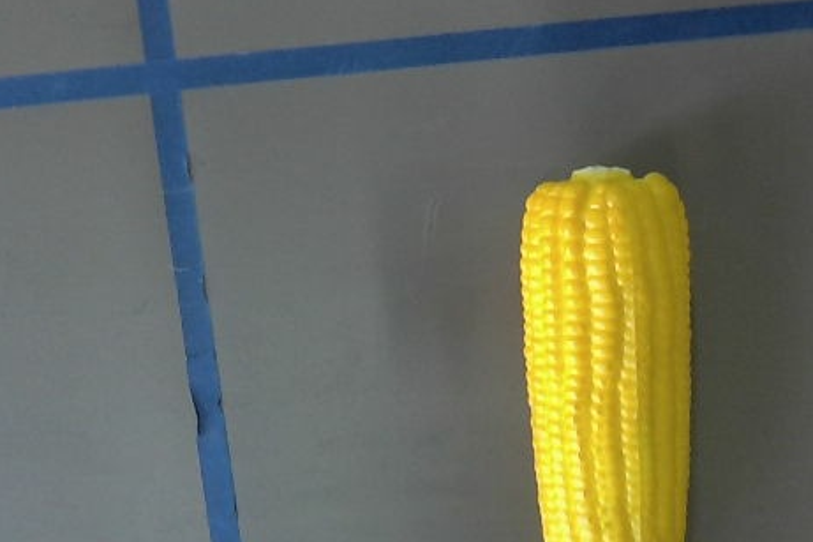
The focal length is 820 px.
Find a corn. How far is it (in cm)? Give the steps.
Pixel: (604, 255)
Edges: (534, 453), (688, 449)
Size in the image = sqrt((688 - 534)^2 + (453 - 449)^2) = 154 px
Real size: about 4.7 cm
Distance = focal length * real size / size in the image = 820 * 4.7 / 154 = 25.0 cm
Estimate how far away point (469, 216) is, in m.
0.27
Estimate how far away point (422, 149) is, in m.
0.27
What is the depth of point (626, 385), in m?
0.23
